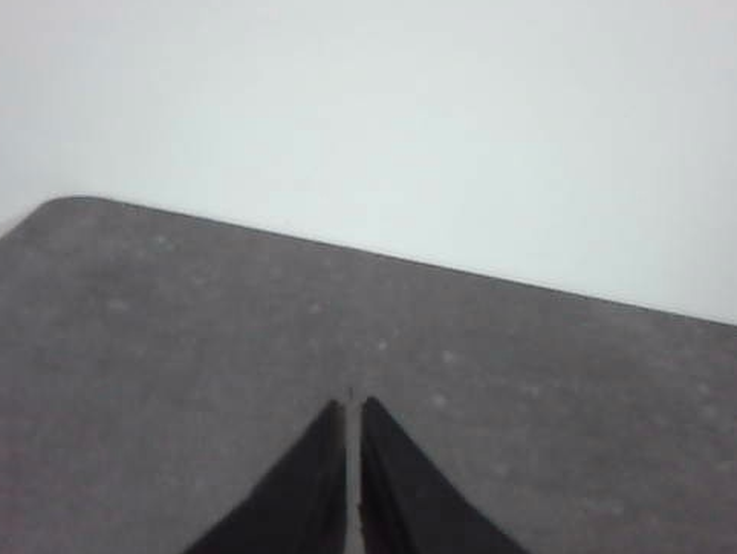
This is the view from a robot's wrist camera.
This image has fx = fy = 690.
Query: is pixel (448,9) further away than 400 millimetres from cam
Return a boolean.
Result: True
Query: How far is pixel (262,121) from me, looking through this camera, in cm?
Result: 73.1 centimetres
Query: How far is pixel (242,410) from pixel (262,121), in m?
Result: 0.342 metres
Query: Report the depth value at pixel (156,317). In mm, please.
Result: 594 millimetres
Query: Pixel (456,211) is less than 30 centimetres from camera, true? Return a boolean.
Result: False
